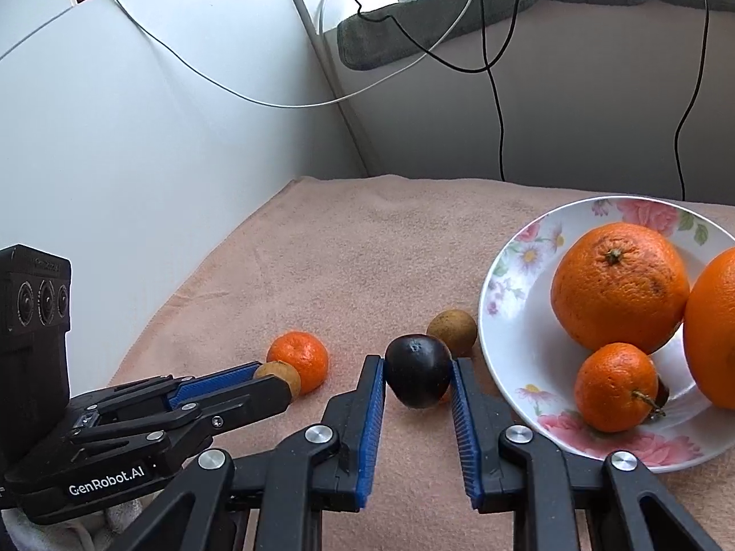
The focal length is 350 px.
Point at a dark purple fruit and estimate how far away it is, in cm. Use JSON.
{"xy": [417, 370], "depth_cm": 10.9}
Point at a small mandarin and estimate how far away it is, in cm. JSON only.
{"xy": [615, 386], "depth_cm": 11.3}
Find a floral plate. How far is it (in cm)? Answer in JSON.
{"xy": [506, 284], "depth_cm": 19.7}
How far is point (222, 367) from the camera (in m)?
0.252
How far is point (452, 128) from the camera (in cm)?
45.3
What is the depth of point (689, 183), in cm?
32.0
